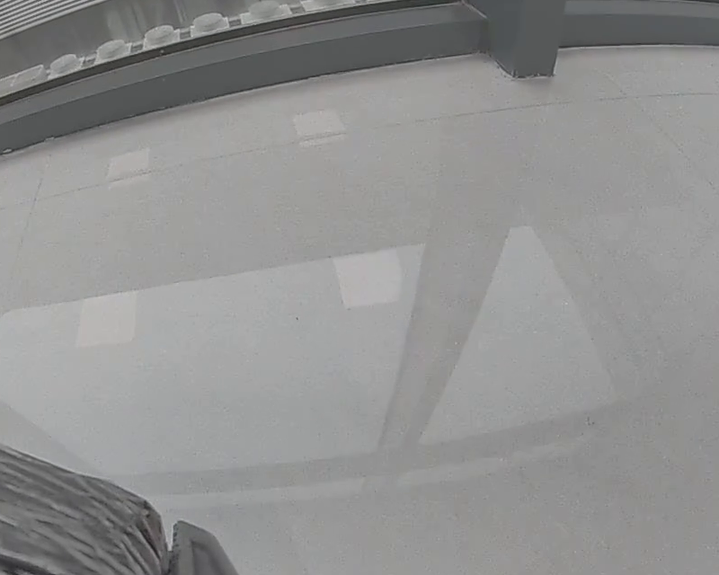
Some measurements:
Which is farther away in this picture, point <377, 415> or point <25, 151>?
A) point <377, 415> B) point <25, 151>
B) point <25, 151>

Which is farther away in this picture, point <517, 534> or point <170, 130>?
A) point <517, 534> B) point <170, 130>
B) point <170, 130>

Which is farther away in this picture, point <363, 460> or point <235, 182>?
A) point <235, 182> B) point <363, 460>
A) point <235, 182>

